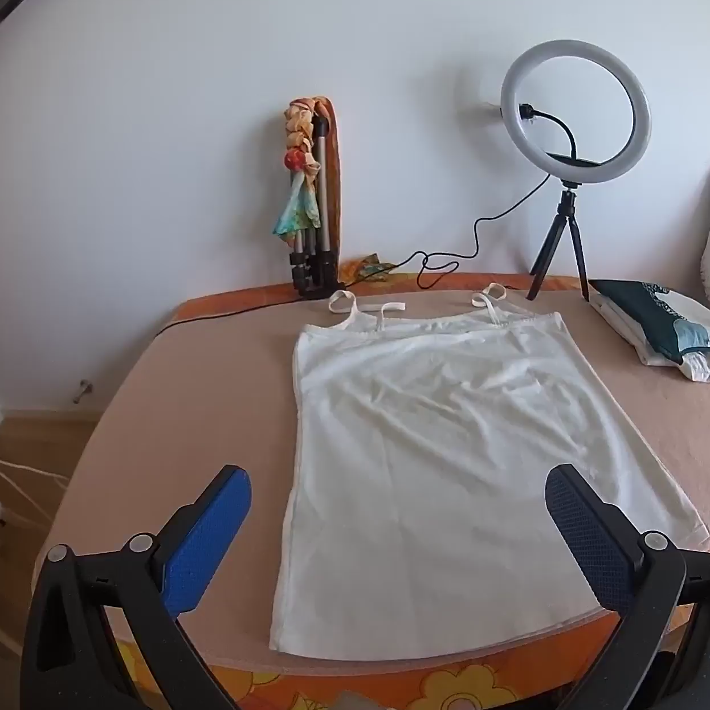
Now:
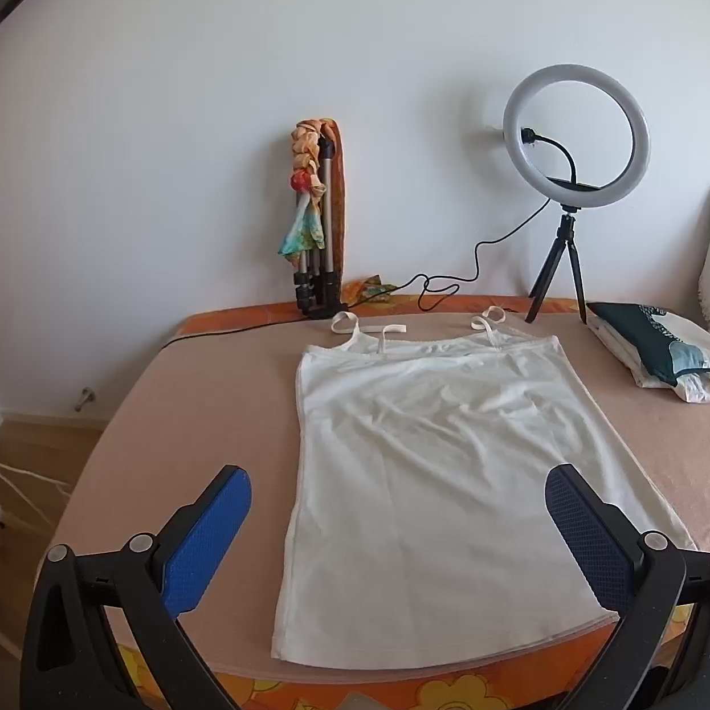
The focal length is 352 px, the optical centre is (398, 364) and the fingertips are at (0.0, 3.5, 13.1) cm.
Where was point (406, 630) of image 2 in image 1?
[408, 617]
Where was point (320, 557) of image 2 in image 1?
[318, 542]
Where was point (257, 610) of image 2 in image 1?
[254, 600]
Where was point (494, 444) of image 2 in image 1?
[498, 421]
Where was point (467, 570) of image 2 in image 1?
[470, 553]
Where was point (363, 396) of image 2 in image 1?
[361, 375]
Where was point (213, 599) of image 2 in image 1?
[211, 594]
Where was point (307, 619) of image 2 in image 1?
[304, 608]
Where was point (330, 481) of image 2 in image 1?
[328, 462]
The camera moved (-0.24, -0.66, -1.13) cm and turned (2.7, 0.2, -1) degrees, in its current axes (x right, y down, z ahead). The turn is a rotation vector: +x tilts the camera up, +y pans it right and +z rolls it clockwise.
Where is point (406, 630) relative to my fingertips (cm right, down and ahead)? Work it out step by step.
Match in image 1: (408, 617)
Lens distortion: too large to triangulate
Depth by eye ≈ 18.9 cm
Right of the camera ≈ 0.5 cm
Down from the camera ≈ 18.2 cm
From the fingertips = (right, down, depth) − fingertips = (0.5, 18.2, 18.9) − (0.0, 3.5, 13.1) = (0.5, 14.7, 5.8) cm
If I closed now, would that point be between the fingertips? no
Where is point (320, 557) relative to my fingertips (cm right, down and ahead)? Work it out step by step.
Match in image 1: (318, 542)
Lens distortion: too large to triangulate
Depth by eye ≈ 23.4 cm
Right of the camera ≈ -6.0 cm
Down from the camera ≈ 14.7 cm
From the fingertips = (right, down, depth) − fingertips = (-6.0, 14.7, 23.4) − (0.0, 3.5, 13.1) = (-6.0, 11.2, 10.3) cm
If I closed now, would that point be between the fingertips? no
